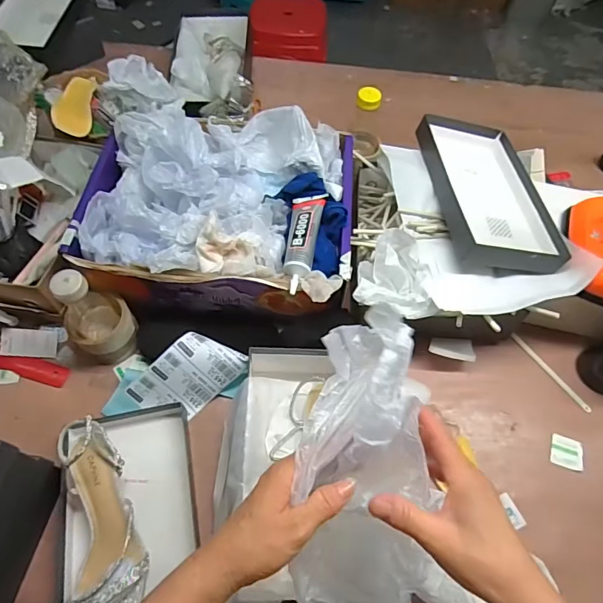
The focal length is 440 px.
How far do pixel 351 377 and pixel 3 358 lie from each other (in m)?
0.581

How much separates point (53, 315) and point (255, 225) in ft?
1.131

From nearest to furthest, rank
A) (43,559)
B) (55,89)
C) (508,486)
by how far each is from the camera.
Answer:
(43,559), (508,486), (55,89)

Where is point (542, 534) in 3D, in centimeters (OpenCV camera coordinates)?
(32.6, 31.6, 59.8)

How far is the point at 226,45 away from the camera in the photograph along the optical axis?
3.121ft

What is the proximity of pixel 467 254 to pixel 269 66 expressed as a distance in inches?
29.85

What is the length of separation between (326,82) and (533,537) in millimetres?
964

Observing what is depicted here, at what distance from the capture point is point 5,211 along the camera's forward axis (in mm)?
662

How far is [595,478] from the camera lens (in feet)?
2.086

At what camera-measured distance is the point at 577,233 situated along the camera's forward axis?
672 mm

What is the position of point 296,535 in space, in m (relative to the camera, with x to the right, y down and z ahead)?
(-0.003, 0.165, 0.312)

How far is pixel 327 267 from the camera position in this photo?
24.92 inches

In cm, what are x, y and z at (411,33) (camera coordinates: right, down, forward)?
(59.9, -145.2, 239.4)

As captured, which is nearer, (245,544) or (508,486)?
(245,544)

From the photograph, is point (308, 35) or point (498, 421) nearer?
point (498, 421)

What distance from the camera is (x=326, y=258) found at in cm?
63.8

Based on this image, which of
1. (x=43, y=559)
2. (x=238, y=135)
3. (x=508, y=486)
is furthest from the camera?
(x=238, y=135)

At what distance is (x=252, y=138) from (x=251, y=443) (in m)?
0.494

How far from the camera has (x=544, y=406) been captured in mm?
685

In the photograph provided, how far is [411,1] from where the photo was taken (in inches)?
94.10

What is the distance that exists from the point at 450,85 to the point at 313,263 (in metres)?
0.728

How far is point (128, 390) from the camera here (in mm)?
642

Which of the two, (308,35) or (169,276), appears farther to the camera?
(308,35)
